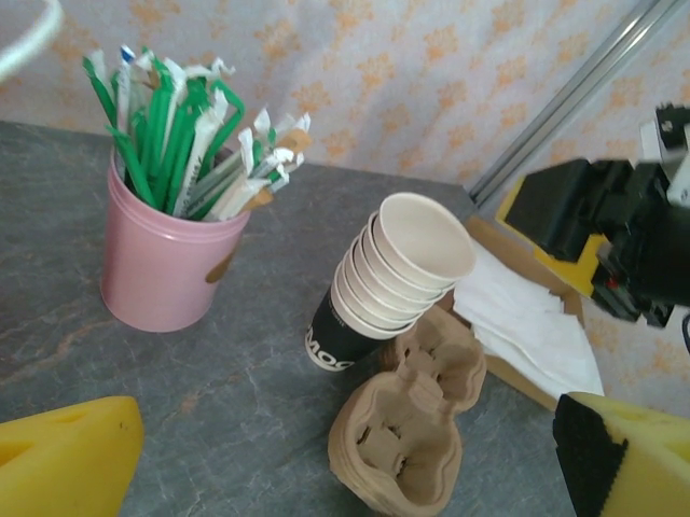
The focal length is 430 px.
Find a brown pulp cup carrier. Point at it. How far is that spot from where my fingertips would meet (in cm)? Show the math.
Where the fingertips would meet: at (345, 416), depth ≈ 9.4 cm
Brown pulp cup carrier: at (394, 438), depth ≈ 39.6 cm
Forward = object depth − fingertip depth = 39.6 − 9.4 = 30.2 cm
Right of the fingertips ≈ 5.0 cm
Down from the fingertips ≈ 13.3 cm
Total distance = √(forward² + right² + down²) = √(30.2² + 5.0² + 13.3²) = 33.4 cm
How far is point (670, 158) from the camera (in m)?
0.249
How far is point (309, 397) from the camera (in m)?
0.420
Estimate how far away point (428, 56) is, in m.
0.583
